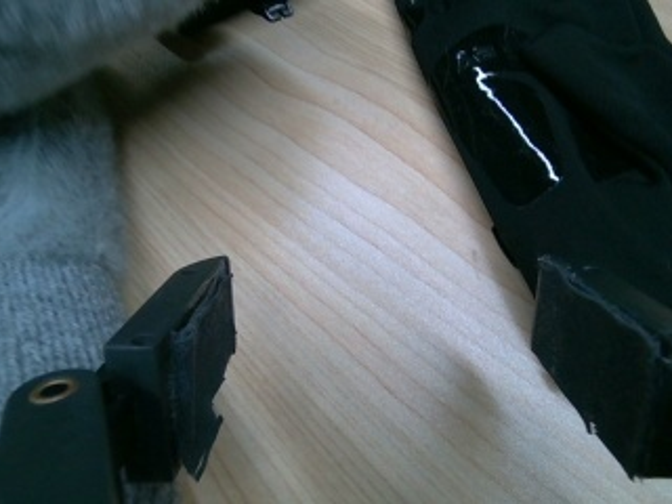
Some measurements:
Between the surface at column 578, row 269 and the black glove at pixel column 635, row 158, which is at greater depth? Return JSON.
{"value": "black glove at pixel column 635, row 158"}
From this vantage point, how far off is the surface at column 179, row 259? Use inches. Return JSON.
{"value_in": 5.4}
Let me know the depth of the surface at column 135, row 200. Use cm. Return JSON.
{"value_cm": 14.7}
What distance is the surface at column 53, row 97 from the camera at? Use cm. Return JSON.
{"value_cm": 13.4}
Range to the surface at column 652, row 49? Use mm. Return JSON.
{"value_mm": 162}
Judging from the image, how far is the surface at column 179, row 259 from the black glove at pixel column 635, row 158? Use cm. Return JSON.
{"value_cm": 14.2}
